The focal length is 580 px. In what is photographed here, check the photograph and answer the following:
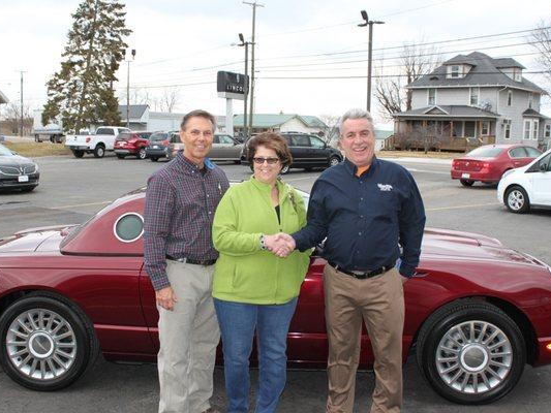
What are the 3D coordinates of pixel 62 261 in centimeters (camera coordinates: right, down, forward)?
(-138, 36, 377)

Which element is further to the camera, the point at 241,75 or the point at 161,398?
the point at 241,75

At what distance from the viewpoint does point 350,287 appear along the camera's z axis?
3071 millimetres

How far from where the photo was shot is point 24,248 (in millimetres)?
4104

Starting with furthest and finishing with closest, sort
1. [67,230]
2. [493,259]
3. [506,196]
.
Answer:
[506,196]
[67,230]
[493,259]

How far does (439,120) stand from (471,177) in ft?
104

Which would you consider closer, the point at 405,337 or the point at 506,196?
the point at 405,337

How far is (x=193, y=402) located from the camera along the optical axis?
132 inches

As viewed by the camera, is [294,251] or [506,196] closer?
[294,251]

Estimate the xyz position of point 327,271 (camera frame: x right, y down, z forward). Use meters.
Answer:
(0.29, 0.36, 3.22)

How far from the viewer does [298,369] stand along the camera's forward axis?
3749 mm

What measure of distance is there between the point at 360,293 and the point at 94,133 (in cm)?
3674

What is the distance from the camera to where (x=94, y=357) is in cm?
381

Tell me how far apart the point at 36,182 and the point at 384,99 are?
55.4m

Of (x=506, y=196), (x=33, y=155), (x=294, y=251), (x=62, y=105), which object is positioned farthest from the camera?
(x=62, y=105)

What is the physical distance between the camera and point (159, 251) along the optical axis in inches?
117

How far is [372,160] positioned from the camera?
3121 mm

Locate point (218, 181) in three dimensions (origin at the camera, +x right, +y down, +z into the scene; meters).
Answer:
(-0.32, -0.14, 3.27)

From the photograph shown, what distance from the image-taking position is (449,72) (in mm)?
49974

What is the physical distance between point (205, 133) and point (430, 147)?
44232 millimetres

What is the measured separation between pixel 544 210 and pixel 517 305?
1077cm

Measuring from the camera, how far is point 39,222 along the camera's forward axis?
10966mm

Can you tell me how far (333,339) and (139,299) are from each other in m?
1.27
